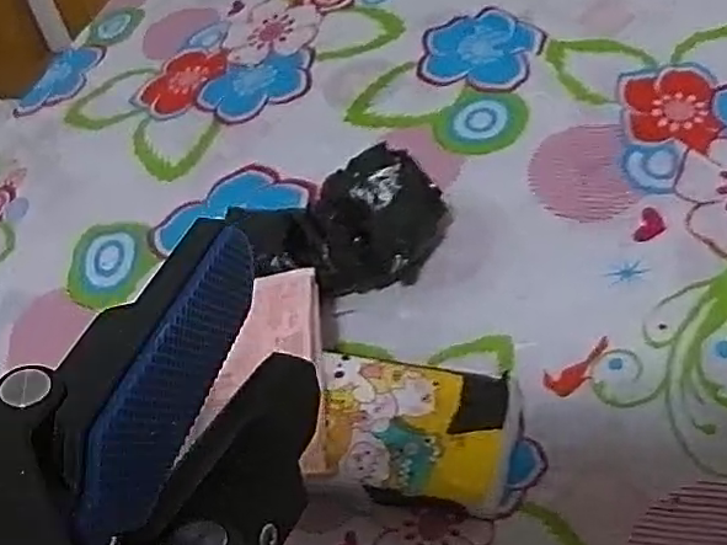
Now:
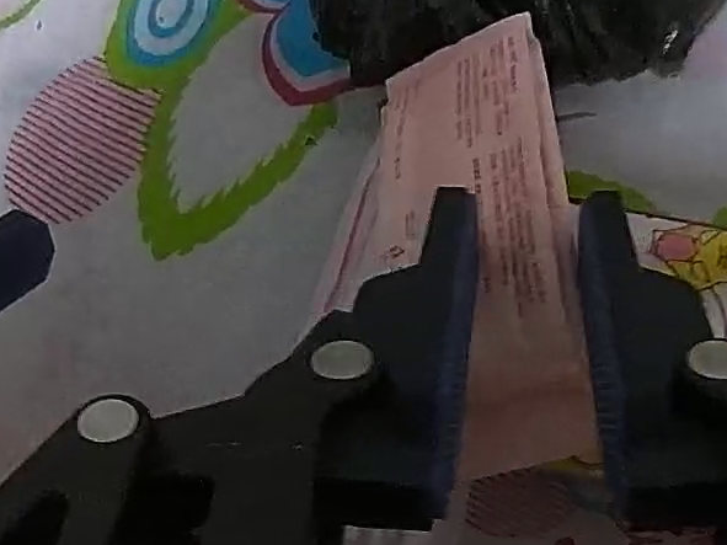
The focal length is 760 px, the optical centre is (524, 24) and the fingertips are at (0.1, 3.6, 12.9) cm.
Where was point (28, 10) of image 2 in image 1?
[6, 255]
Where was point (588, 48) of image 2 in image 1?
[353, 274]
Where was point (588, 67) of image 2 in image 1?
[354, 284]
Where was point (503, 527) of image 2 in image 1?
[316, 527]
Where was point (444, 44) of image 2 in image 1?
[263, 279]
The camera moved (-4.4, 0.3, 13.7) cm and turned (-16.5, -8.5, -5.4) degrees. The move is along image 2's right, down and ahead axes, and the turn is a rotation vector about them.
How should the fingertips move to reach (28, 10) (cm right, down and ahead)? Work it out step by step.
Same point in image 1: (6, 255)
Lens distortion: too large to triangulate
Depth ~ 23.9 cm
Right of the camera ~ -18.4 cm
Down from the camera ~ -0.5 cm
Offset = (right, down, depth) - fingertips = (-18.4, -0.5, 23.9) - (0.1, 3.6, 12.9) = (-18.5, -4.1, 11.0) cm
Between the fingers? no
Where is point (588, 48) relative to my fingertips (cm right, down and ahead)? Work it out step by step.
Same point in image 1: (353, 274)
Lens distortion: too large to triangulate
Depth ~ 17.8 cm
Right of the camera = (x - centre x) * depth / focal length = (588 - 524) * 17.8 / 760 = 1.5 cm
Down from the camera = (y - centre y) * depth / focal length = (48 - 24) * 17.8 / 760 = 0.6 cm
Offset = (right, down, depth) - fingertips = (1.5, 0.6, 17.8) - (0.1, 3.6, 12.9) = (1.4, -3.0, 4.9) cm
Between the fingers? no
